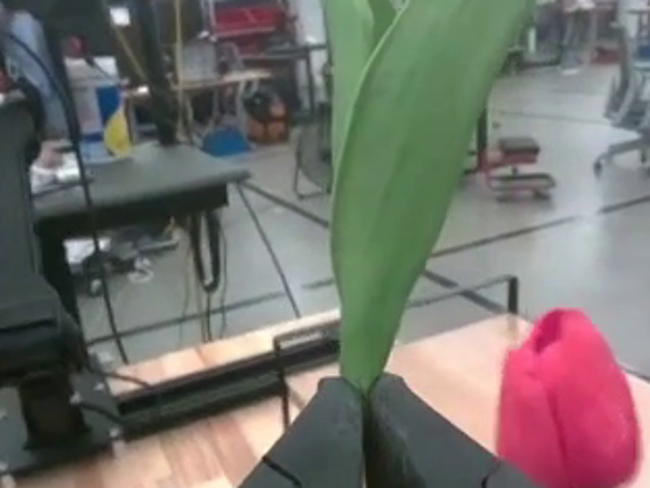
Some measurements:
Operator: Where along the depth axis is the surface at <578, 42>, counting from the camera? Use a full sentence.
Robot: The range from the camera to the surface at <578, 42> is 532.3 cm.
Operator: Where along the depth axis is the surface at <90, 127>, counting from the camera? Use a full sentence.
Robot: The range from the camera to the surface at <90, 127> is 140.9 cm.
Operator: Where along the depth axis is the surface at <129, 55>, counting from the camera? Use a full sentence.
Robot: The range from the camera to the surface at <129, 55> is 153.5 cm.
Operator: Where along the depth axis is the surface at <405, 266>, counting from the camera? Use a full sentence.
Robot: The range from the camera to the surface at <405, 266> is 10.6 cm.
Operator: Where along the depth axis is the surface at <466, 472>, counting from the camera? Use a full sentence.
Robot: The range from the camera to the surface at <466, 472> is 7.2 cm.
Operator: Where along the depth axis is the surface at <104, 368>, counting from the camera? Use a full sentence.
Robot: The range from the camera to the surface at <104, 368> is 80.9 cm.
